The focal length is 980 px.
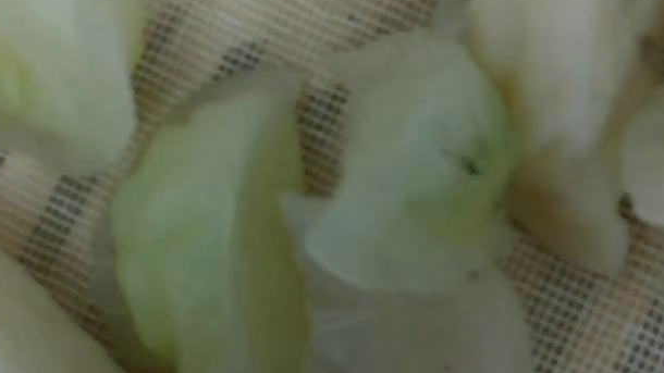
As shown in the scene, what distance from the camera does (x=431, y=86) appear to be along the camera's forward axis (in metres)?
0.122

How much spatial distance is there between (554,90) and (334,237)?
0.109 ft

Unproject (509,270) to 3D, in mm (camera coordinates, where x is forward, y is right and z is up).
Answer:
(135, 24, -12)

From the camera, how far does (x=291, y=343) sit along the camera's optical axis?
0.119 m

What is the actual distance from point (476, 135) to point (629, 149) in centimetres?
1.9

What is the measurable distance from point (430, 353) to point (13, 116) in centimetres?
6.3

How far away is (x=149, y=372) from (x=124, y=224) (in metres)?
0.021

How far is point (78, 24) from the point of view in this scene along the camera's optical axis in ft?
0.404

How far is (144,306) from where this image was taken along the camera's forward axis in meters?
0.119

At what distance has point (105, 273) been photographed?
0.446 feet

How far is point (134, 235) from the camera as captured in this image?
120 millimetres

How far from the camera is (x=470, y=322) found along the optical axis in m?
0.122

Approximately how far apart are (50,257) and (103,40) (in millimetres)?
34

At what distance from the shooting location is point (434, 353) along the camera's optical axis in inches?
4.73

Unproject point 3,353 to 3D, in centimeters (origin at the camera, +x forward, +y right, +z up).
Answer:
(11.5, -3.9, -2.0)

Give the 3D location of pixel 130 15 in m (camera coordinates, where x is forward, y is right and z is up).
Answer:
(0.129, -0.026, 0.022)

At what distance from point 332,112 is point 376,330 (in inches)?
1.45

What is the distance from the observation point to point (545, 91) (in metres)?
0.125
